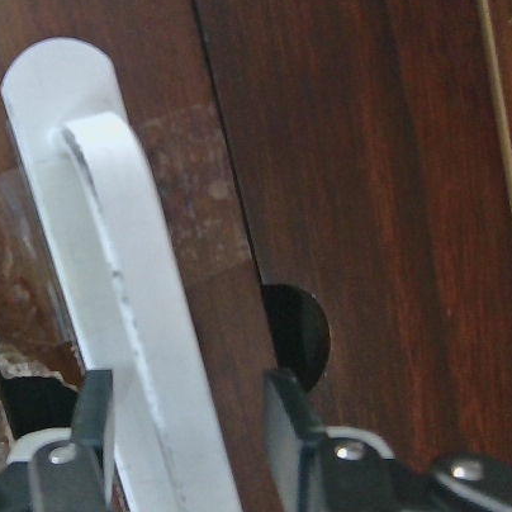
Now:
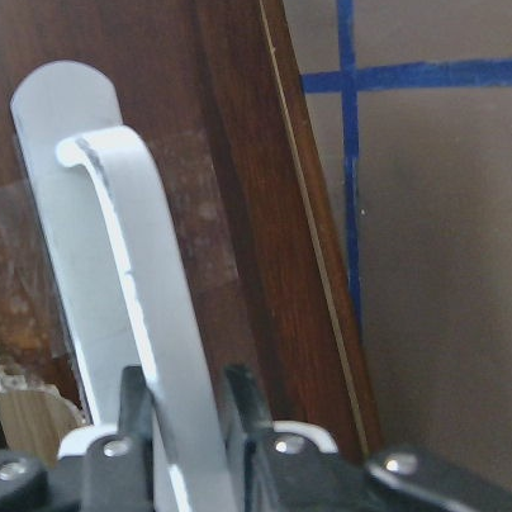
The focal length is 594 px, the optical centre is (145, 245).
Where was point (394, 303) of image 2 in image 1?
out of view
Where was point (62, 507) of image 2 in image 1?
on the gripper
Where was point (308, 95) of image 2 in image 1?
out of view
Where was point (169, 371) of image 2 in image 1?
moved
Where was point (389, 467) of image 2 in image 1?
on the gripper
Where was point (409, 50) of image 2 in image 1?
out of view
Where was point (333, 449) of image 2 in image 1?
on the gripper
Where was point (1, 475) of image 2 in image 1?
on the gripper
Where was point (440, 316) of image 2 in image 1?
out of view
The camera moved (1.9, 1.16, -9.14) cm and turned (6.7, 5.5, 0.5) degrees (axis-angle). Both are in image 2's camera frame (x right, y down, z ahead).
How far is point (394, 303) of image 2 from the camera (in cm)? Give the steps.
Same point in image 1: out of view, so can't triangulate
Estimated depth ≈ 29.1 cm
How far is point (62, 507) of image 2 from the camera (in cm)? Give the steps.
Same point in image 1: it moves with the camera, so can't triangulate
Estimated depth ≈ 10.2 cm
